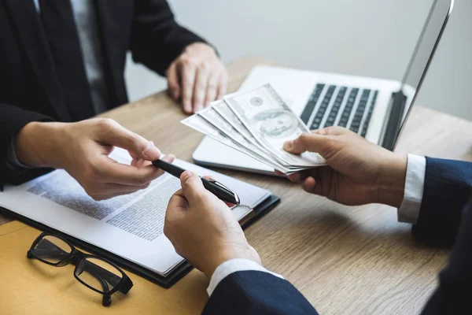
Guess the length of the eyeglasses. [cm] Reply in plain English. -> Tip to tip, the eyeglasses measures about 12 centimeters.
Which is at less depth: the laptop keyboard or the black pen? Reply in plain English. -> Between the laptop keyboard and the black pen, the one closer to the camera is the black pen.
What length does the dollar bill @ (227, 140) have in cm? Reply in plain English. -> The estimated length of the dollar bill @ (227, 140) is 16 centimeters.
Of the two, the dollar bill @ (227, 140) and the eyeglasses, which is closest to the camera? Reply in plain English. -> In the comparison between the dollar bill @ (227, 140) and the eyeglasses, the closer to the camera is the eyeglasses.
